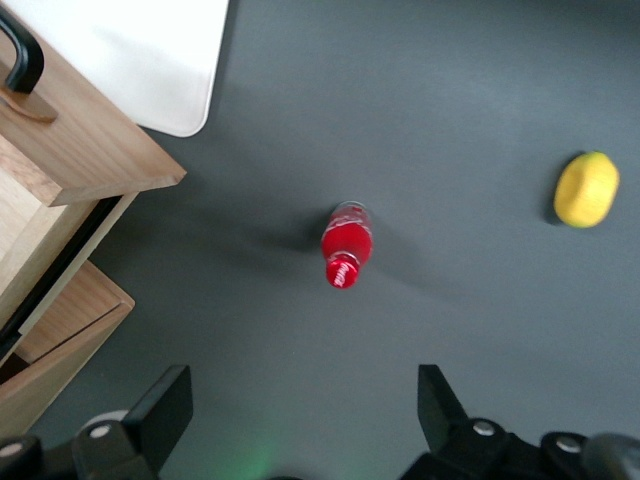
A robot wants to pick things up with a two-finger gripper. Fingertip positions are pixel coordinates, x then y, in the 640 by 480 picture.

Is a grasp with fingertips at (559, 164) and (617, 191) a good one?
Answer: Yes

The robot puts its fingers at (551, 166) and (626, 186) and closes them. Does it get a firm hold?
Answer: Yes

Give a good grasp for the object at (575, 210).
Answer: [[556, 221], [610, 154]]

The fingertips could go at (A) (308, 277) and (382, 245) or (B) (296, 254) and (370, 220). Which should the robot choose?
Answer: A

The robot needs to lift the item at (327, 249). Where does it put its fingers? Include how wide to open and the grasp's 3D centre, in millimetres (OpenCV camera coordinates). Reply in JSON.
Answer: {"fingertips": [[318, 250], [372, 261]], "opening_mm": 50, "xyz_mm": [19, 14, 352]}

